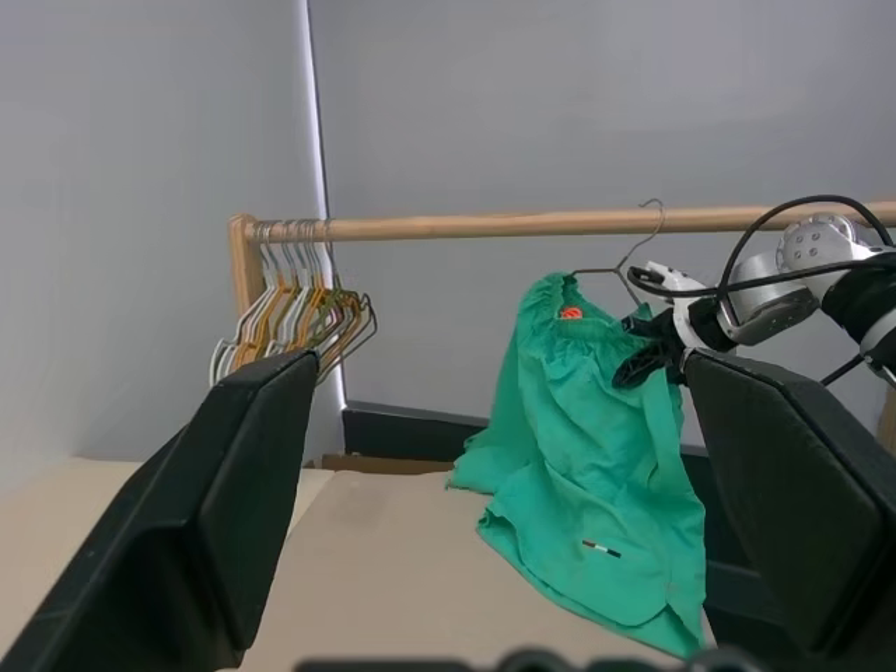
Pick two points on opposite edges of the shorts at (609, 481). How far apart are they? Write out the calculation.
Real size ~ 22.3 cm
Endpoints: (558, 604), (654, 374)
Size in the image = sqrt((654 - 558)**2 + (604 - 374)**2) = 249 px
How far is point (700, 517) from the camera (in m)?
0.490
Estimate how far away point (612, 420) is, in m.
0.548
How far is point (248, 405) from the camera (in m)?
0.076
